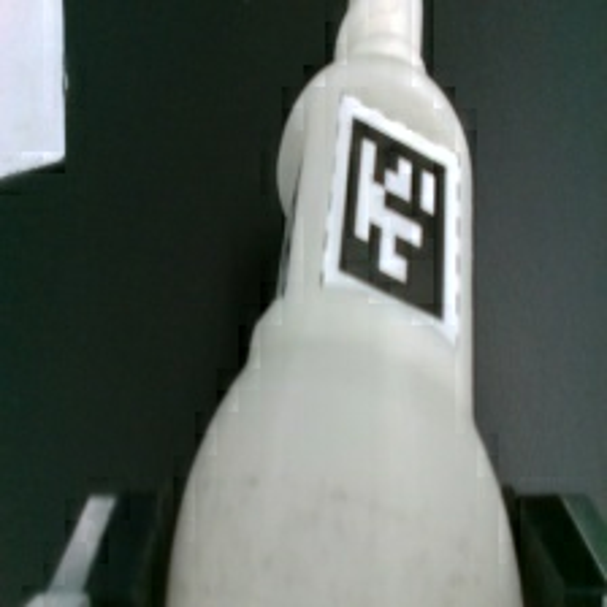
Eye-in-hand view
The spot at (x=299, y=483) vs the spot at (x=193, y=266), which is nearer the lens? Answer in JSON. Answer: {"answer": "spot at (x=299, y=483)"}
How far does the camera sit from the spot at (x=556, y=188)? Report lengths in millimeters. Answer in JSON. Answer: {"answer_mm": 129}
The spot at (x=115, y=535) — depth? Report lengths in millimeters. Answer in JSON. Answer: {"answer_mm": 73}
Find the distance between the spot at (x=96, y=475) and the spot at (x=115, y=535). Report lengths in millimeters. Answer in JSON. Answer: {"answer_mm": 46}
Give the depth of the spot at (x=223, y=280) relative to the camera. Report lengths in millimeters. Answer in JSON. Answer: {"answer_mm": 123}
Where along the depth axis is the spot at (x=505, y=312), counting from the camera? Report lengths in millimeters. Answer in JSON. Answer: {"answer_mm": 122}
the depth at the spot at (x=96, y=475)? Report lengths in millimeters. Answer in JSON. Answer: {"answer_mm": 112}
